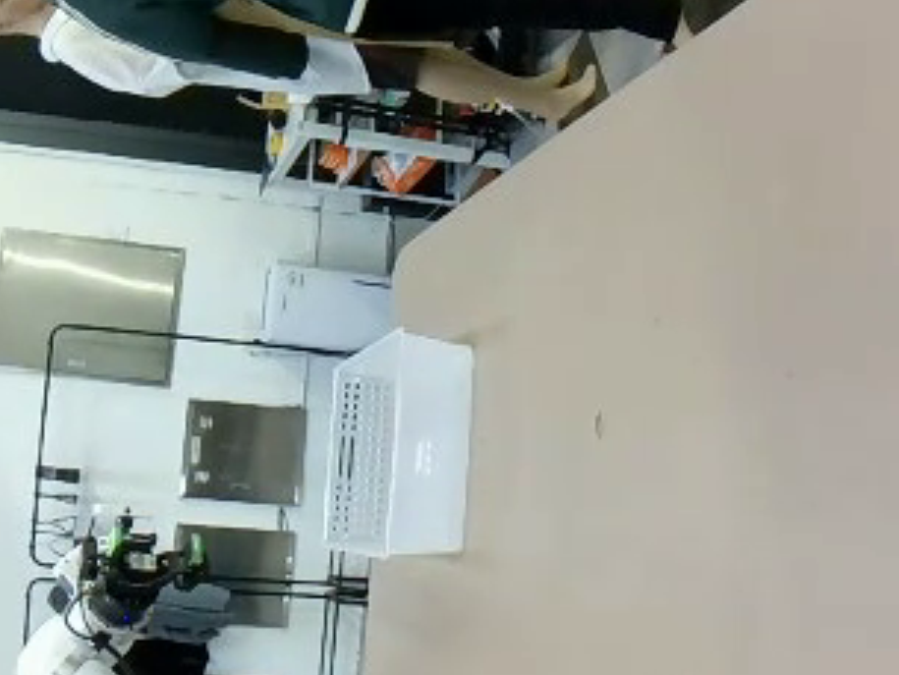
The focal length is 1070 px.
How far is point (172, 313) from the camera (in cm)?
426.5
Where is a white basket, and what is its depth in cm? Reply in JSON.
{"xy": [402, 440], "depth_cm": 97.0}
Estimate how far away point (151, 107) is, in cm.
430.5
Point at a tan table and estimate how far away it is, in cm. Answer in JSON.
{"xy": [879, 252], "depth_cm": 44.8}
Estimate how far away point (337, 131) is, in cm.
308.6
